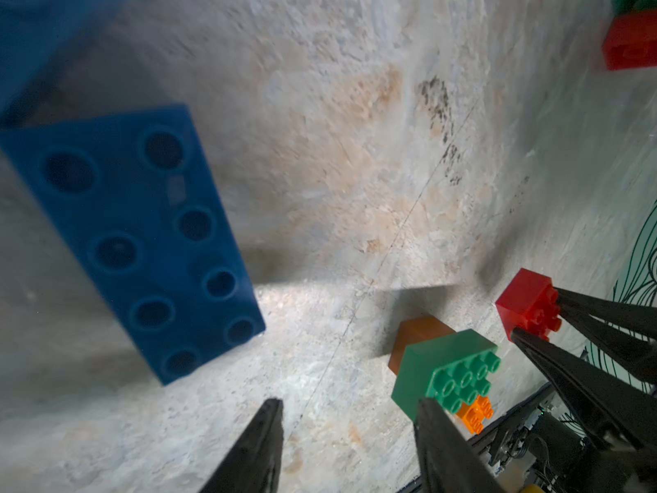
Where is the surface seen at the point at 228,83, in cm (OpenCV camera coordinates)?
(-2.8, -4.4, 8.3)

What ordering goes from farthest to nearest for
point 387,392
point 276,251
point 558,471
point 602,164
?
point 558,471, point 602,164, point 387,392, point 276,251

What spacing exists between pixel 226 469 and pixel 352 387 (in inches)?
4.07

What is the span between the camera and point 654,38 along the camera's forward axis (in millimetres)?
165

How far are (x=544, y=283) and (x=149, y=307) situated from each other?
0.670 feet

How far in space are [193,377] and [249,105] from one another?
0.300ft

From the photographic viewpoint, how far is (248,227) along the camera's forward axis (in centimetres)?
9.9

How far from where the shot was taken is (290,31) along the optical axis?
0.086 metres

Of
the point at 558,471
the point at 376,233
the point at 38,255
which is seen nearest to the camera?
the point at 38,255

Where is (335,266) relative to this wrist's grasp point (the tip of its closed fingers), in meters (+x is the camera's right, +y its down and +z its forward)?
(-0.004, -0.043, 0.030)

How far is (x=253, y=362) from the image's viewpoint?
117 mm

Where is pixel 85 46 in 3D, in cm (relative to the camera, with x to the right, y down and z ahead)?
(-5.3, -4.2, 6.6)

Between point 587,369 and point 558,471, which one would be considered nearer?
point 587,369

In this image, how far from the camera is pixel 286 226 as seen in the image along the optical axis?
0.347ft

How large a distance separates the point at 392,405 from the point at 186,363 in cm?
15.6

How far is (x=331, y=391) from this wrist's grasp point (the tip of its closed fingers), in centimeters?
6.0

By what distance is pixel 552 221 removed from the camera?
0.237m

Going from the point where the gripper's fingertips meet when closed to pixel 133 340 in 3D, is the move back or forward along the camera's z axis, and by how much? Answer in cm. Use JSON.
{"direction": "back", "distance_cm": 2.1}

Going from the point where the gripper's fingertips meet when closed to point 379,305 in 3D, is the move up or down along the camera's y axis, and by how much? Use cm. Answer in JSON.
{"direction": "up", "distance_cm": 2.2}

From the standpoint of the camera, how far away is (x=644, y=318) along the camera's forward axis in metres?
0.139

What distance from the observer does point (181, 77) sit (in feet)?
0.254

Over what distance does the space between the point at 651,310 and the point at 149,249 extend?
9.35 inches

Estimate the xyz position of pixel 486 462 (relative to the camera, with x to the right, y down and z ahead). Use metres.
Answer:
(0.227, 0.289, 0.372)

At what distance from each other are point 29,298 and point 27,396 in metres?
0.028

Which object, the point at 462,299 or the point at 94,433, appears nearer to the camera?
the point at 94,433

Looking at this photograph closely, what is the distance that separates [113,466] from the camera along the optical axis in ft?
0.330

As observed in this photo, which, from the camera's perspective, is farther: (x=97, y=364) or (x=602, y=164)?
(x=602, y=164)
